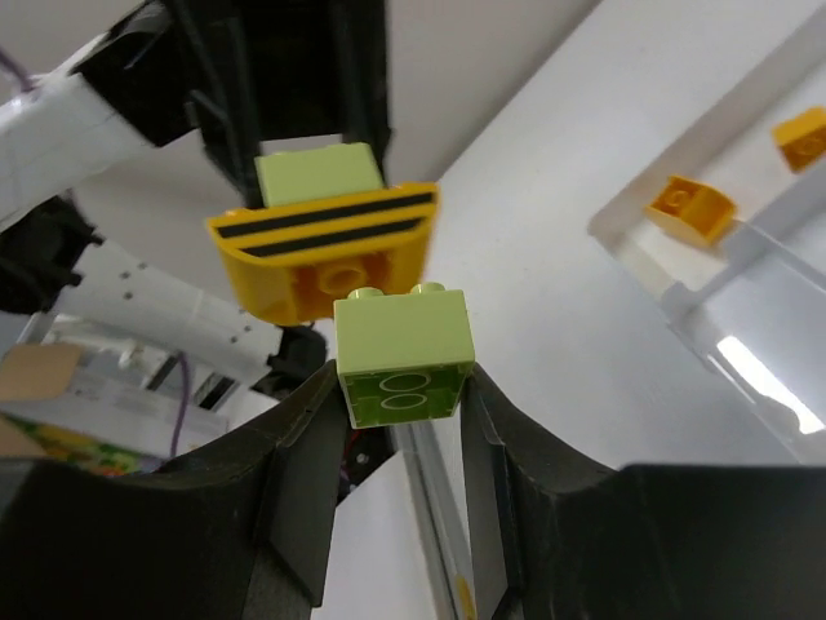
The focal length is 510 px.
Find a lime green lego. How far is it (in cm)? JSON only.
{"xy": [405, 345], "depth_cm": 11.9}
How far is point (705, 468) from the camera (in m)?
0.033
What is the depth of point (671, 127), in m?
0.469
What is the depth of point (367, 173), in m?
0.143
